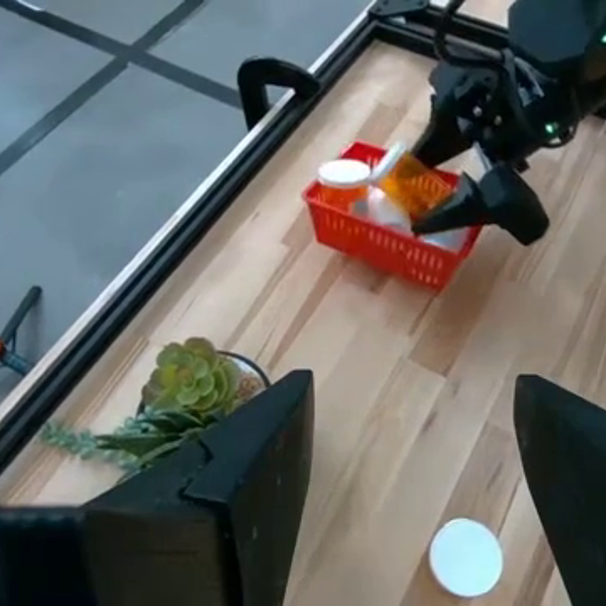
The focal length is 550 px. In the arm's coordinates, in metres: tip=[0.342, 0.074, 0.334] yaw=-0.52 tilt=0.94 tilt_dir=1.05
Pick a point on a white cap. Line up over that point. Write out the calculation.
White cap: pixel (463, 549)
Going straight down, the gripper lands at: (385, 594)
Gap right in the picture ≈ 0.048 m
Gap up in the picture ≈ 0.018 m
Picture right, in the arm's axes = (cos(yaw), sin(yaw)) = (cos(-0.52), sin(-0.52)) = (0.868, -0.497)
Picture up, in the arm's axes = (-sin(yaw), cos(yaw)) = (0.497, 0.868)
Move = gap right × picture right + gap up × picture up = 0.048 × (0.868, -0.497) + 0.018 × (0.497, 0.868) = (0.051, -0.008) m
Goal = tip + move = (0.342, 0.074) + (0.051, -0.008) = (0.393, 0.066) m
Length of the move = √(0.051² + (-0.008)²) = 0.052 m
Lined up already (within 0.02 m)? 0.052 ≥ 0.02, so no
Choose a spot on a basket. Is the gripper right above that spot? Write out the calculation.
Basket: pixel (389, 249)
Going straight down, the gripper lands at: (385, 594)
Gap right in the picture ≈ 0.005 m
Gap up in the picture ≈ 0.269 m
Picture right, in the arm's axes = (cos(yaw), sin(yaw)) = (cos(-0.52), sin(-0.52)) = (0.868, -0.497)
Picture up, in the arm's axes = (-sin(yaw), cos(yaw)) = (0.497, 0.868)
Move = gap right × picture right + gap up × picture up = 0.005 × (0.868, -0.497) + 0.269 × (0.497, 0.868) = (0.138, 0.231) m
Goal = tip + move = (0.342, 0.074) + (0.138, 0.231) = (0.480, 0.305) m
Length of the move = √(0.138² + 0.231²) = 0.269 m
Lined up (within 0.02 m)? 0.269 ≥ 0.02, so no
